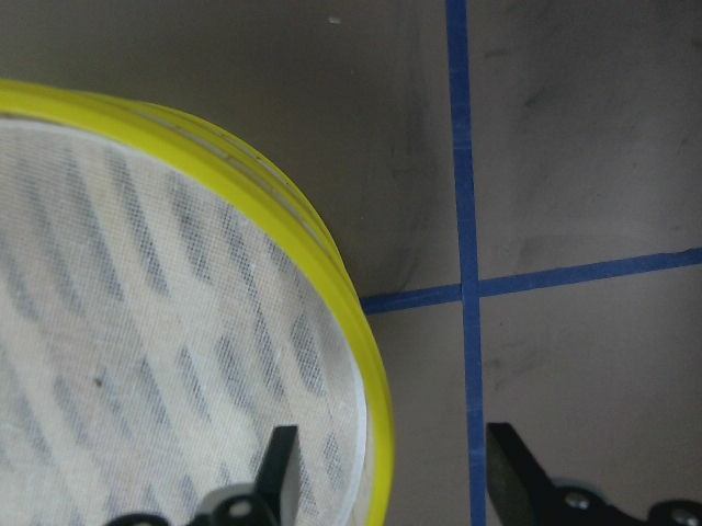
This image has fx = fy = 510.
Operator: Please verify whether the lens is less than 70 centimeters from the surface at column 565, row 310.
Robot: yes
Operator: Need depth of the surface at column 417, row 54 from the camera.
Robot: approximately 24.1 centimeters
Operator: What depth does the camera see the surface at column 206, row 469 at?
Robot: approximately 18.7 centimeters
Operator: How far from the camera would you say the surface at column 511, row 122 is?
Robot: approximately 25.6 centimeters
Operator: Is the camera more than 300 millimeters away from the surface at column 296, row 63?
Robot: no
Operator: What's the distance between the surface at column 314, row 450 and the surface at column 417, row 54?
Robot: approximately 18.2 centimeters
